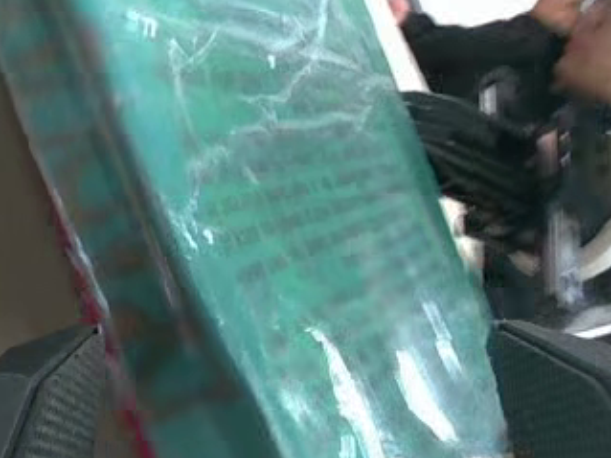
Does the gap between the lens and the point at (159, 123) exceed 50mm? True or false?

True.

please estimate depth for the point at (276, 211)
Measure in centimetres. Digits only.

13.5

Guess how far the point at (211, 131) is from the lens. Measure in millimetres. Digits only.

124

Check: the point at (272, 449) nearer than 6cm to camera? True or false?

False.

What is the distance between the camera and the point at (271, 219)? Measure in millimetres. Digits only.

131

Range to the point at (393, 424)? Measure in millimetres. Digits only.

145

